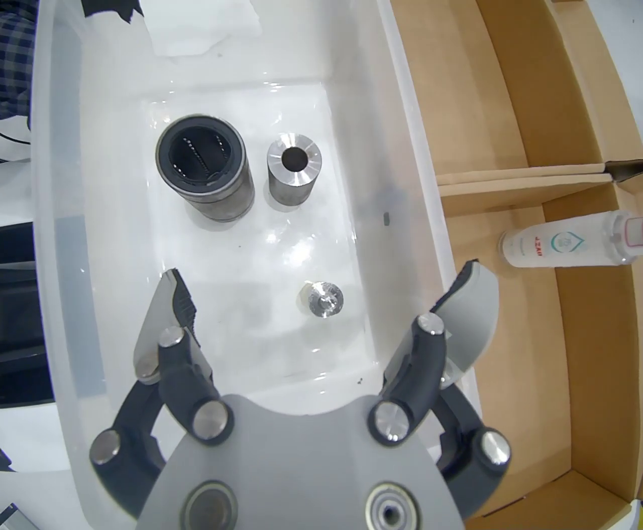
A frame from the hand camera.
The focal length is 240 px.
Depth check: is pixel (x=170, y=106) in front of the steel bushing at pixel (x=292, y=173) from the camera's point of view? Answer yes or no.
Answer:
no
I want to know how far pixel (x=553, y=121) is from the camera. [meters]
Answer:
Its depth is about 0.219 m.
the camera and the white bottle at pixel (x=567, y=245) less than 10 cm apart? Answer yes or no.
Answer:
no
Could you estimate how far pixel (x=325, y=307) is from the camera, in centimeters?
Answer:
Estimated at 16.4 cm.
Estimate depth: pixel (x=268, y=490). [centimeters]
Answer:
I'd estimate 4.6 cm.
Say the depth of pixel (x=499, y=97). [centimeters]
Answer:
It's roughly 25.3 cm from the lens.
